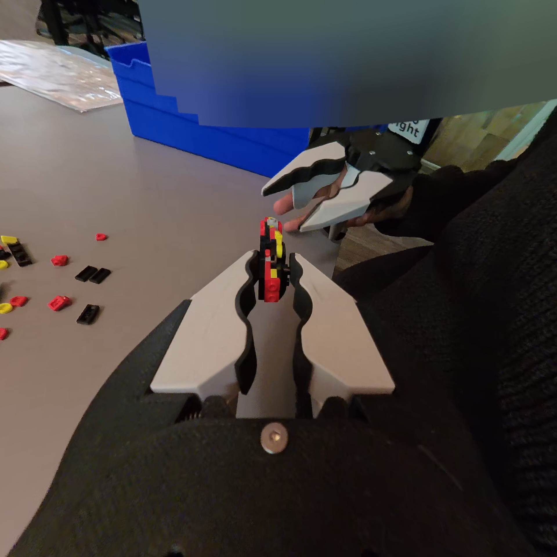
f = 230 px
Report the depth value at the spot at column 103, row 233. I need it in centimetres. The spot at column 103, row 233 sits about 24.2 centimetres away.
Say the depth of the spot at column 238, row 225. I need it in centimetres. Estimated at 31.0 centimetres.
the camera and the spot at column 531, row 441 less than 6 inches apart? Yes.
